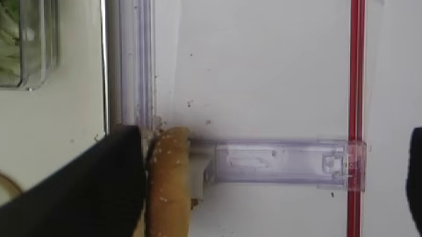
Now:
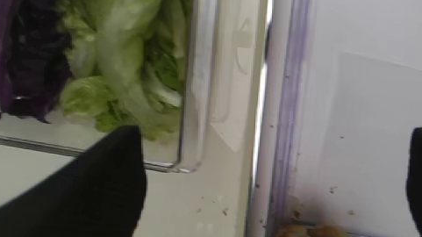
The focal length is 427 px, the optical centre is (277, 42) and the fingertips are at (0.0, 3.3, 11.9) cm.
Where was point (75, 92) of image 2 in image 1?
out of view
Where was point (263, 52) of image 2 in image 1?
out of view
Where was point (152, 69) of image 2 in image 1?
[2, 8]
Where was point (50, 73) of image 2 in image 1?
out of view
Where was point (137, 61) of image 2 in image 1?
out of view
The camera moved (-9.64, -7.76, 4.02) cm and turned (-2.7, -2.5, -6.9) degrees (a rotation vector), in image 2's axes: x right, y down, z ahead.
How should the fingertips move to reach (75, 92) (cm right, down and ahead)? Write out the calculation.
In image 1: out of view, so can't triangulate
Estimated depth ≈ 27.5 cm
Right of the camera ≈ -12.8 cm
Down from the camera ≈ 3.2 cm
Offset = (right, down, depth) − fingertips = (-12.8, 3.2, 27.5) − (0.0, 3.3, 11.9) = (-12.8, -0.1, 15.6) cm
Between the fingers? no
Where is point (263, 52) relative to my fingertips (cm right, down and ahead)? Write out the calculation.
In image 1: out of view, so can't triangulate
Estimated depth ≈ 29.0 cm
Right of the camera = (x − centre x) × depth / focal length = (263 − 277) × 29.0 / 427 = -1.0 cm
Down from the camera = (y − centre y) × depth / focal length = (52 − 42) × 29.0 / 427 = 0.7 cm
Offset = (right, down, depth) − fingertips = (-1.0, 0.7, 29.0) − (0.0, 3.3, 11.9) = (-1.0, -2.6, 17.1) cm
Between the fingers? no
